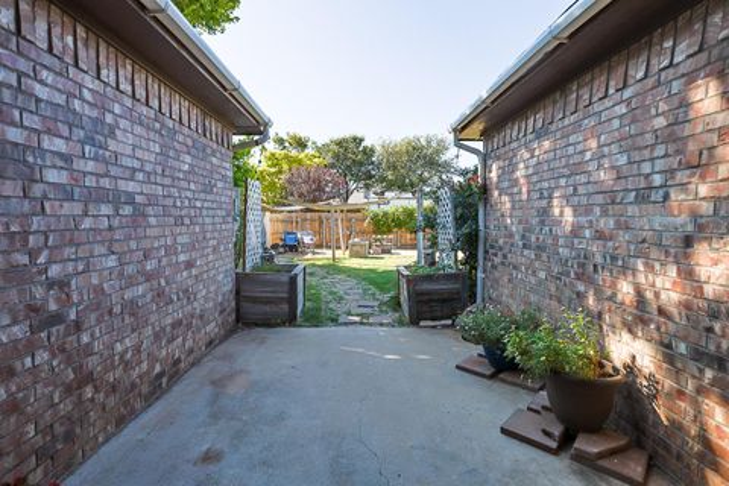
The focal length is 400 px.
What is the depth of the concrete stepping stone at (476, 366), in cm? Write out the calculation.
Endpoints: (458, 362), (496, 374)
Actual span ≈ 36.5 cm
Span in the image = √((496 - 458)² + (374 - 362)²) = 40 px
Depth = focal length × actual span / span in the image = 400 × 36.5 / 40 = 365.0 cm
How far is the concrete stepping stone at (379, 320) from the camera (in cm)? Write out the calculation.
Endpoints: (368, 320), (392, 321)
Actual span ≈ 34.8 cm
Span in the image = √((392 - 368)² + (321 - 320)²) = 24 px
Depth = focal length × actual span / span in the image = 400 × 34.8 / 24 = 580.0 cm
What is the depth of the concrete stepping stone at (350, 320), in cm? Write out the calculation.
Endpoints: (338, 320), (362, 320)
Actual span ≈ 33.9 cm
Span in the image = 362 - 338 = 24 px
Depth = focal length × actual span / span in the image = 400 × 33.9 / 24 = 565.0 cm
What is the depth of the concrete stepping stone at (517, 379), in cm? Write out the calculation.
Endpoints: (499, 373), (543, 387)
Actual span ≈ 38.0 cm
Span in the image = √((543 - 499)² + (387 - 373)²) = 46 px
Depth = focal length × actual span / span in the image = 400 × 38.0 / 46 = 330.4 cm
